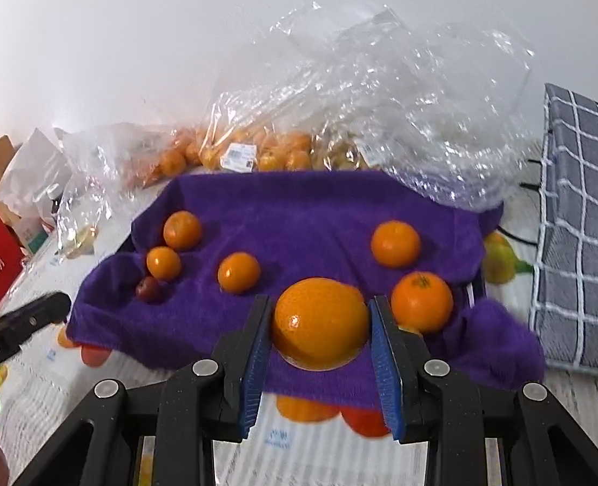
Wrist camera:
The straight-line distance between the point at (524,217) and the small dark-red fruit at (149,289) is 366 mm.
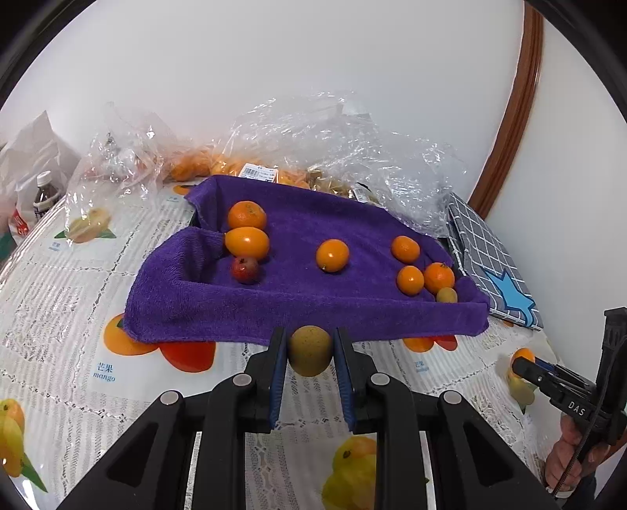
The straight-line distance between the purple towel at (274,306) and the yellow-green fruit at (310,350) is 51 mm.
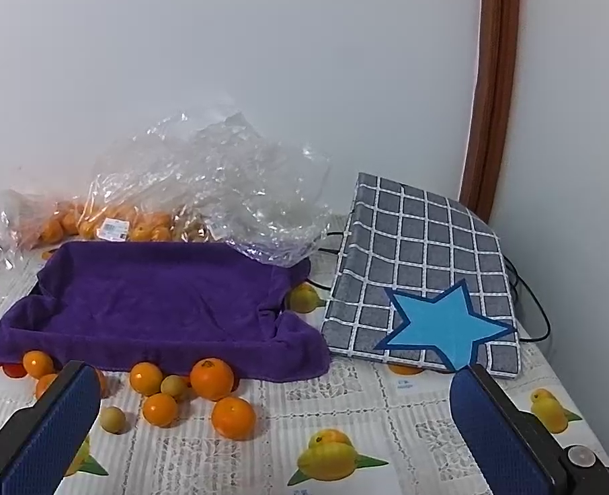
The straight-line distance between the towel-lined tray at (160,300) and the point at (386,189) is 376 mm.
